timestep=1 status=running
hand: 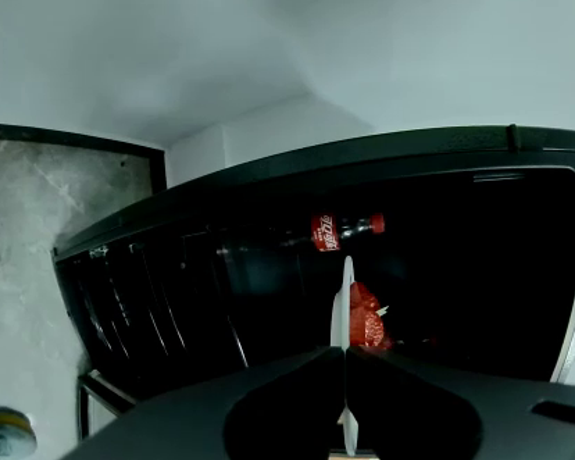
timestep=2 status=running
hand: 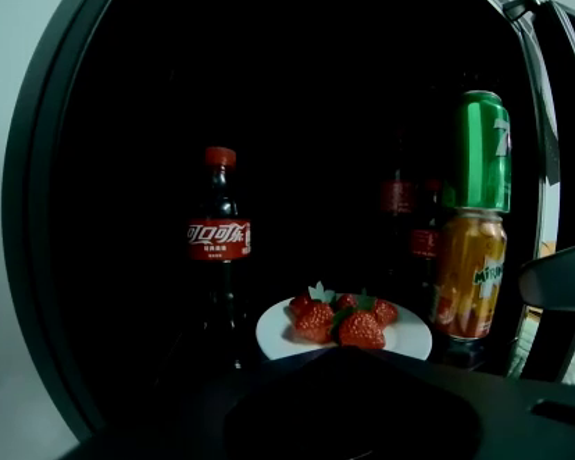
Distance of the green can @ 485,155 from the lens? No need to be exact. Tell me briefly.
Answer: About 0.11 m from the camera.
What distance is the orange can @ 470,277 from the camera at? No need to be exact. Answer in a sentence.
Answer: That's 0.12 m.
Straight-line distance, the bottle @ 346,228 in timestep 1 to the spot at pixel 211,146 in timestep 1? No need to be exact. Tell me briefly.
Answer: Approximately 0.54 m.
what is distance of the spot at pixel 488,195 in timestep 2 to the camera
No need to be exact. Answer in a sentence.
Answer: I'd estimate 0.11 m.
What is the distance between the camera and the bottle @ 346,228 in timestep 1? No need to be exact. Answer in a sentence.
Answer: I'd say 0.23 m.
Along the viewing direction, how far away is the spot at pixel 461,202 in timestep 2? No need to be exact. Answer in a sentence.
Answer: I'd say 0.13 m.
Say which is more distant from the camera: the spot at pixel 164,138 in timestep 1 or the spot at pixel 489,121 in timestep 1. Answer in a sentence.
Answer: The spot at pixel 164,138 in timestep 1 is further.
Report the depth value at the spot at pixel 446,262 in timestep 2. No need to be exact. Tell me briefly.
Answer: Roughly 0.14 m.
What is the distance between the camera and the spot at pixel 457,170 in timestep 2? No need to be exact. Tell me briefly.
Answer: About 0.13 m.
